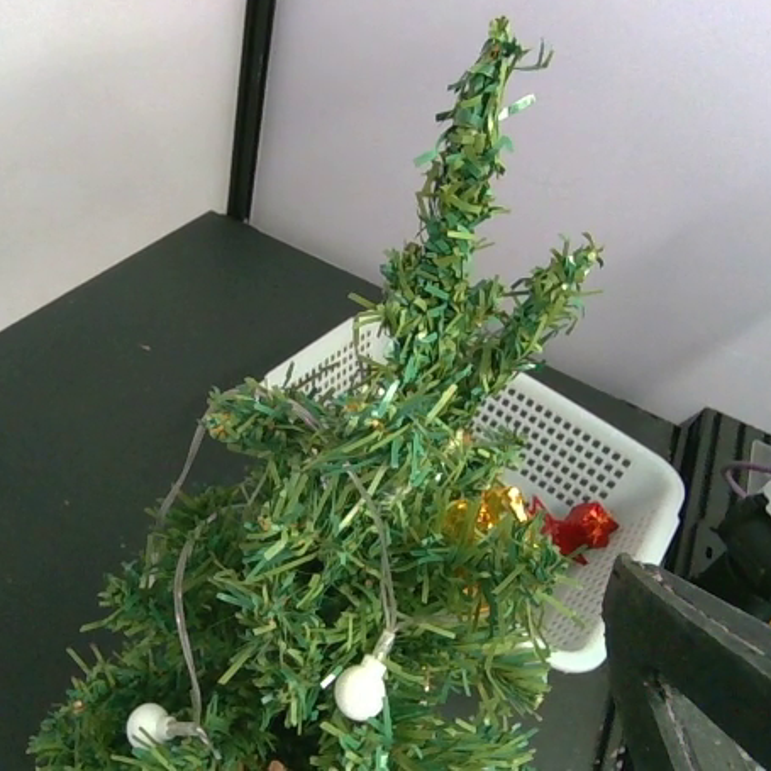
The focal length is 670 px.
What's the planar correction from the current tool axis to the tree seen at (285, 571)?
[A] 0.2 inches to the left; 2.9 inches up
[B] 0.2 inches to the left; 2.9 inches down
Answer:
B
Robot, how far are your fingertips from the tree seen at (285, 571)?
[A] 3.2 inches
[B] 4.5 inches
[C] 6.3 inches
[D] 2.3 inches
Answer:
B
